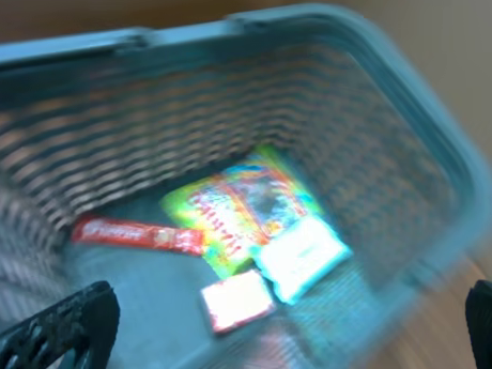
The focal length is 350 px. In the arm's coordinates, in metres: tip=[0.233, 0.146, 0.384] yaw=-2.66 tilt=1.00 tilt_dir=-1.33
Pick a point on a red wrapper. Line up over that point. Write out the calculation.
Red wrapper: pixel (96, 229)
Spot straight below the gripper: (178, 349)
Gap right in the image ~ -0.119 m
Gap up in the image ~ 0.130 m
Image right, in the arm's axes = (cos(yaw), sin(yaw)) = (cos(-2.66), sin(-2.66)) = (-0.886, -0.463)
Image up, in the arm's axes = (-sin(yaw), cos(yaw)) = (0.463, -0.886)
Move = gap right * image right + gap up * image up = -0.119 * (-0.886, -0.463) + 0.130 * (0.463, -0.886) = (0.166, -0.060) m
Target = tip + move = (0.233, 0.146) + (0.166, -0.060) = (0.399, 0.086) m
Distance to move = sqrt(0.166**2 + (-0.060)**2) = 0.177 m
Lined up before moving (within 0.02 m)? 0.177 >= 0.02, so no
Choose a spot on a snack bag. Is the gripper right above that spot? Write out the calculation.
Snack bag: pixel (246, 202)
Spot straight below the gripper: (178, 349)
Gap right in the image ~ 0.061 m
Gap up in the image ~ 0.189 m
Image right, in the arm's axes = (cos(yaw), sin(yaw)) = (cos(-2.66), sin(-2.66)) = (-0.886, -0.463)
Image up, in the arm's axes = (-sin(yaw), cos(yaw)) = (0.463, -0.886)
Move = gap right * image right + gap up * image up = 0.061 * (-0.886, -0.463) + 0.189 * (0.463, -0.886) = (0.033, -0.196) m
Target = tip + move = (0.233, 0.146) + (0.033, -0.196) = (0.266, -0.050) m
Distance to move = sqrt(0.033**2 + (-0.196)**2) = 0.199 m
Lined up (within 0.02 m)? 0.199 >= 0.02, so no
